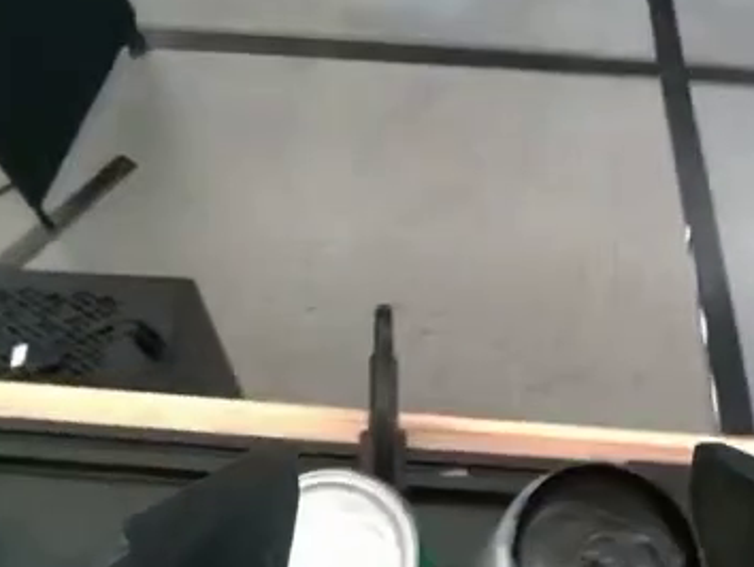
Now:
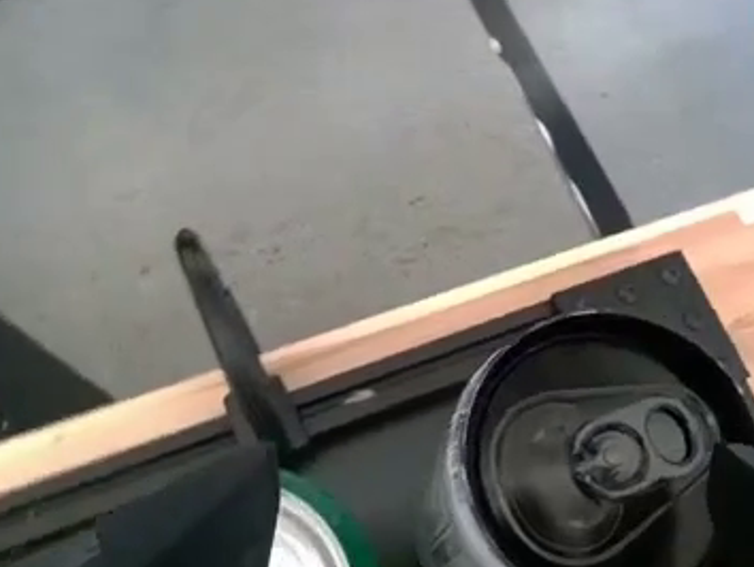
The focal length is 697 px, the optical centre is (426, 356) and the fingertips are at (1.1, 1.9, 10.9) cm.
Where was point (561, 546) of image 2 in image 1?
out of view
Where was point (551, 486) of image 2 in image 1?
[559, 562]
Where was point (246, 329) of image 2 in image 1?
[395, 390]
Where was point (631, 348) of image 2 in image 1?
[645, 503]
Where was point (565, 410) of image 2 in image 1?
[586, 521]
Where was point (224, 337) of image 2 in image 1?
[382, 390]
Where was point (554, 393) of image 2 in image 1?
[585, 508]
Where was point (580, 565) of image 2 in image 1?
out of view
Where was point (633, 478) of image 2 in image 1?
out of view
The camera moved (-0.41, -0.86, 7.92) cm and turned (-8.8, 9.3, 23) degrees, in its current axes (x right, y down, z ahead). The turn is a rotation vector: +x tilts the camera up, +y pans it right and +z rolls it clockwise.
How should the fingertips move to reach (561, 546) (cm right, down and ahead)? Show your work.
In image 1: out of view, so can't triangulate
Estimated depth ≈ 11.7 cm
Right of the camera = (x - centre x) * depth / focal length = (561 - 426) * 11.7 / 697 = 2.3 cm
Down from the camera = (y - centre y) * depth / focal length = (546 - 356) * 11.7 / 697 = 3.2 cm
Offset = (right, down, depth) - fingertips = (2.3, 3.2, 11.7) - (1.1, 1.9, 10.9) = (1.2, 1.3, 0.8) cm
If I closed now, would that point be between the fingertips? maybe
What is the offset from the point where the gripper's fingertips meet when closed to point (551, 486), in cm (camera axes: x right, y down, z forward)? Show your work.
In image 1: (559, 562)
Lens distortion: small
Corrected for the turn = (559, 562) rotated by (8.8, -9.3, -23) degrees = (490, 406)
Disparity in y = 406 - 486 = -80 px
Pixels from centre = 406 - 356 = 50 px
Depth = (focal length * move down - pixels from centre * move ahead) / disparity = (697 * (-0.86) - 50 * 7.92) / (-80) = (-599.42 - 396) / (-80) = -995.42 / (-80) = 12.4 cm
Right of the camera = (x - centre x) * depth / focal length = (551 - 426) * 12.4 / 697 = 2.2 cm
Down from the camera = (y - centre y) * depth / focal length = (486 - 356) * 12.4 / 697 = 2.3 cm
Offset = (right, down, depth) - fingertips = (2.2, 2.3, 12.4) - (1.1, 1.9, 10.9) = (1.1, 0.4, 1.5) cm
If I closed now, would that point be between the fingertips? maybe
